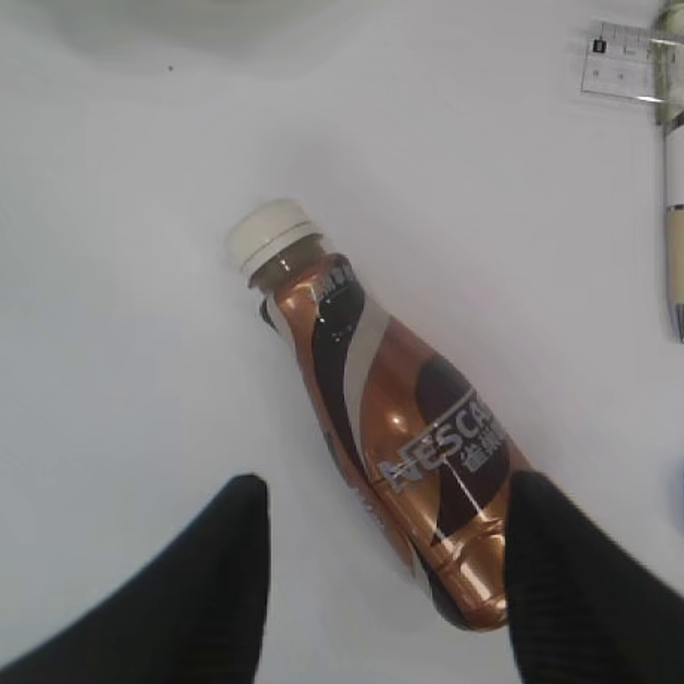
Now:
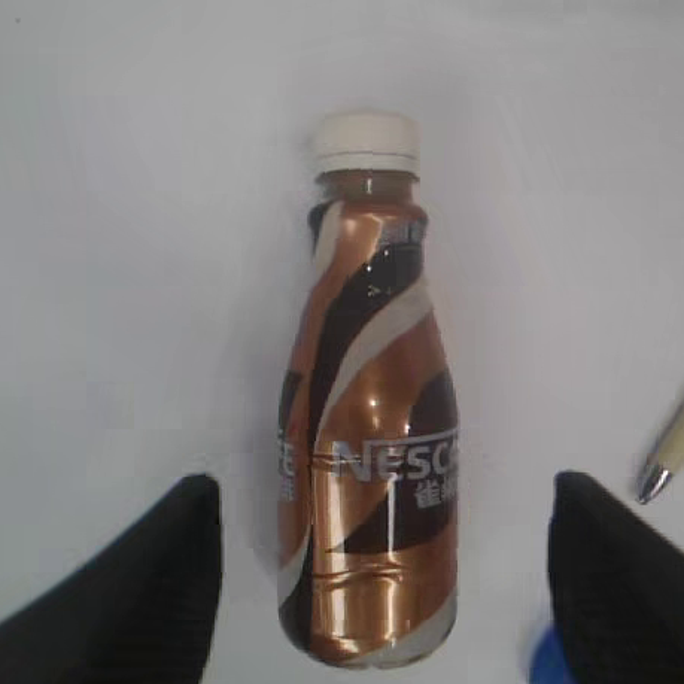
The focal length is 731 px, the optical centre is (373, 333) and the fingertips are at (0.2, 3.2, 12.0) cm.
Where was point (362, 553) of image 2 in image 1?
[459, 529]
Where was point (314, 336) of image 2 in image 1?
[318, 395]
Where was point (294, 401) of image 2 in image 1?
[336, 453]
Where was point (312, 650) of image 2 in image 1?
[474, 625]
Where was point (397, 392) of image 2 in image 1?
[400, 398]
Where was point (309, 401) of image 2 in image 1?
[343, 447]
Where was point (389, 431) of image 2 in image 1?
[415, 430]
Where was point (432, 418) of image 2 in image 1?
[438, 399]
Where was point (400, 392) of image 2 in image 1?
[402, 397]
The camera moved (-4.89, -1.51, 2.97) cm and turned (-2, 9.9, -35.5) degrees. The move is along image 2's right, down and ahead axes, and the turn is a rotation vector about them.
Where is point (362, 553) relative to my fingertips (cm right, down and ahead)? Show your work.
Same point in image 1: (459, 529)
Lens distortion: small
Corrected for the turn = (459, 529) rotated by (2, -9.9, 35.5) degrees = (218, 480)
Disparity in x = 218 - 362 = -144 px
Pixels from centre = 218 - 373 = -155 px
Depth = (focal length × move right - pixels from centre × move ahead) / disparity = (731 × (-4.89) - (-155) × 2.97) / (-144) = (-3574.59 - (-460.35)) / (-144) = -3114.24 / (-144) = 21.6 cm
Right of the camera = (x - centre x) × depth / focal length = (362 - 373) × 21.6 / 731 = -0.3 cm
Down from the camera = (y - centre y) × depth / focal length = (553 - 333) × 21.6 / 731 = 6.5 cm
From the fingertips = (right, down, depth) - fingertips = (-0.3, 6.5, 21.6) - (0.2, 3.2, 12.0) = (-0.5, 3.3, 9.6) cm
If I closed now, would that point be between the fingertips? no
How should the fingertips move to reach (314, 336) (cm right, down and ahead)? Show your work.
Same point in image 1: (318, 395)
Lens distortion: small
Corrected for the turn = (318, 395) rotated by (2, -9.9, 35.5) degrees = (177, 289)
Disparity in x = 177 - 314 = -137 px
Pixels from centre = 177 - 373 = -196 px
Depth = (focal length × move right - pixels from centre × move ahead) / disparity = (731 × (-4.89) - (-196) × 2.97) / (-137) = (-3574.59 - (-582.12)) / (-137) = -2992.47 / (-137) = 21.8 cm
Right of the camera = (x - centre x) × depth / focal length = (314 - 373) × 21.8 / 731 = -1.8 cm
Down from the camera = (y - centre y) × depth / focal length = (336 - 333) × 21.8 / 731 = 0.1 cm
From the fingertips = (right, down, depth) - fingertips = (-1.8, 0.1, 21.8) - (0.2, 3.2, 12.0) = (-2.0, -3.1, 9.8) cm
If I closed now, would that point be between the fingertips? no
